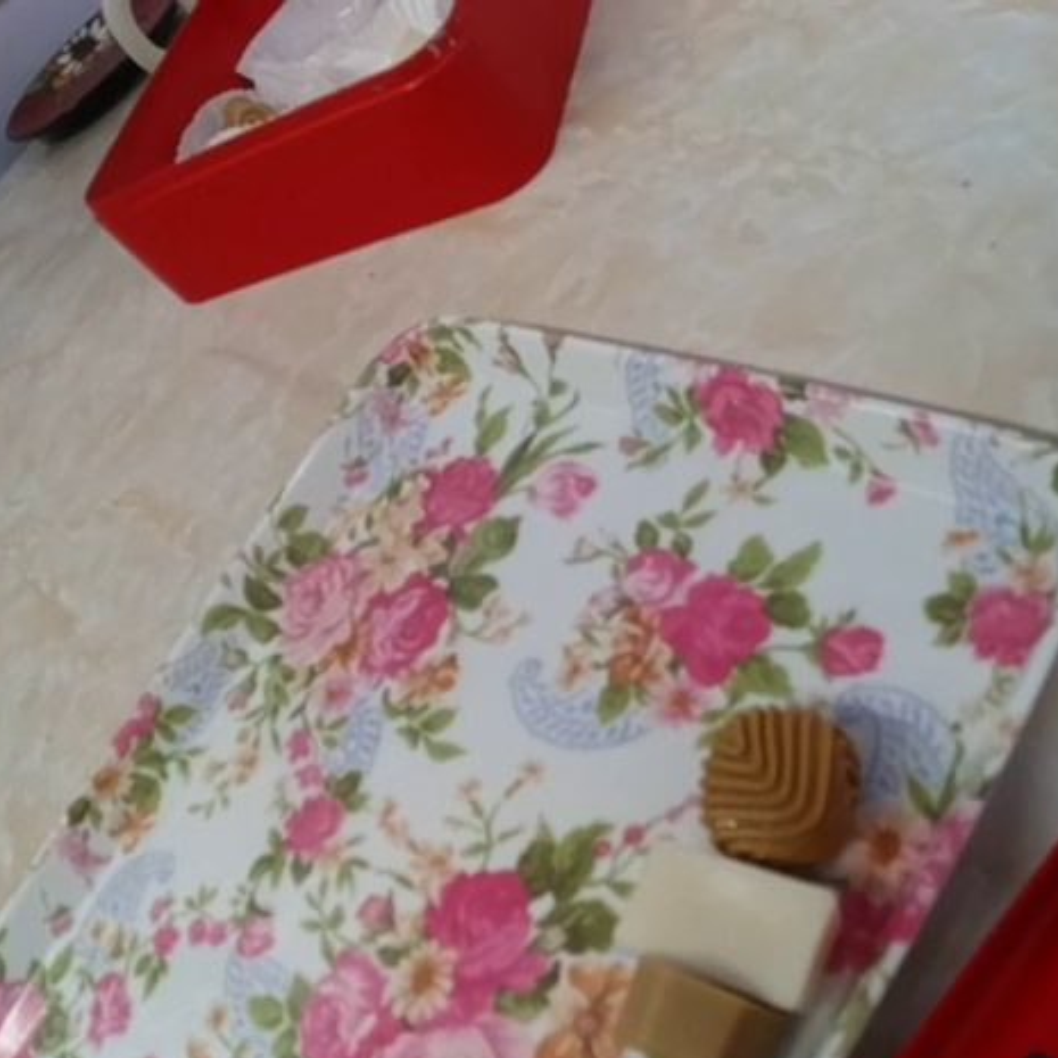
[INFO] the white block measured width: 0.020 metres
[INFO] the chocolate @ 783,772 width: 0.028 metres
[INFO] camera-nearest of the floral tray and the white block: the white block
